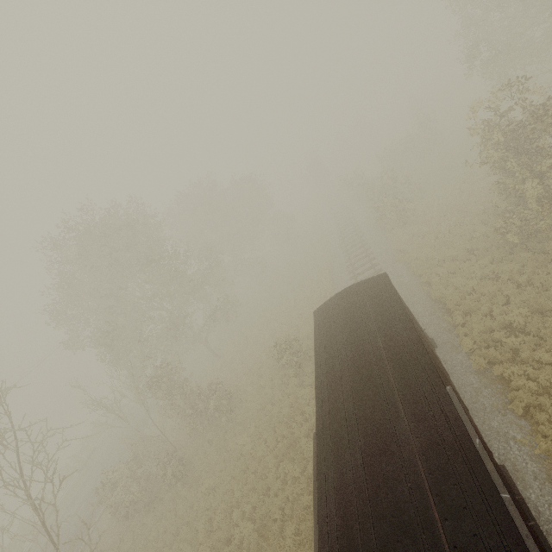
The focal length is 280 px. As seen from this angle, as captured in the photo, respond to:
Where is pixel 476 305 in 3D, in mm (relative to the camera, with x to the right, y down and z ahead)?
(9599, 1424, 13211)

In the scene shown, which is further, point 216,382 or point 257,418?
point 216,382

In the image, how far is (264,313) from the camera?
1129 inches

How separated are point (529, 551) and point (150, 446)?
18.7 m

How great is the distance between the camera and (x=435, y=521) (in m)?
4.51

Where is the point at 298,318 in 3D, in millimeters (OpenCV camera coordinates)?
(1932, 3609, 23328)

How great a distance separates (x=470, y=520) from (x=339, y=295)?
7.75m

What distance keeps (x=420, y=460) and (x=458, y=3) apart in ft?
100

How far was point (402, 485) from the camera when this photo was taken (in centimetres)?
513

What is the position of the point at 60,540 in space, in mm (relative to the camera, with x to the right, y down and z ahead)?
(-16252, 19964, 20844)

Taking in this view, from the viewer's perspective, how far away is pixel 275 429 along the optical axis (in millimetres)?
16016

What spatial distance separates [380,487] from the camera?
5.32 metres

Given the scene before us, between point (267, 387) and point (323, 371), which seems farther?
point (267, 387)

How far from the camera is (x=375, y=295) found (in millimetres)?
10070

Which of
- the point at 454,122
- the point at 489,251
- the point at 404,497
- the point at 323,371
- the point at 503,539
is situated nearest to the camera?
the point at 503,539

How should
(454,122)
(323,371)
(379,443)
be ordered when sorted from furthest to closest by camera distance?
(454,122), (323,371), (379,443)

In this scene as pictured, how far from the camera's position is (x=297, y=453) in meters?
13.9

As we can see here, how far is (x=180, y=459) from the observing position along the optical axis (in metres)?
18.6

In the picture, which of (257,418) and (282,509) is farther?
(257,418)

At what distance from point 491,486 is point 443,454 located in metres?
0.76
